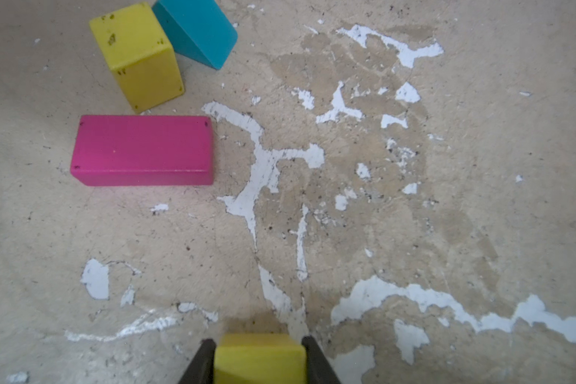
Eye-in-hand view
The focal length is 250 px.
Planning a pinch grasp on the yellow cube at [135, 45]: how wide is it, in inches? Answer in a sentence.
The yellow cube at [135, 45] measures 1.1 inches across.
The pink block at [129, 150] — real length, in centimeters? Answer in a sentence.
A ruler laid along the pink block at [129, 150] would read about 6.1 centimeters.
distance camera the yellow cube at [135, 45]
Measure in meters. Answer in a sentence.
The distance from the camera to the yellow cube at [135, 45] is 0.112 meters.
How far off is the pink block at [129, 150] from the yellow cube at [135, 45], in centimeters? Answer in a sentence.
The direct distance between the yellow cube at [135, 45] and the pink block at [129, 150] works out to 4.4 centimeters.
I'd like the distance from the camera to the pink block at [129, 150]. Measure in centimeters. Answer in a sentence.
The pink block at [129, 150] appears at a camera distance of 11.3 centimeters.
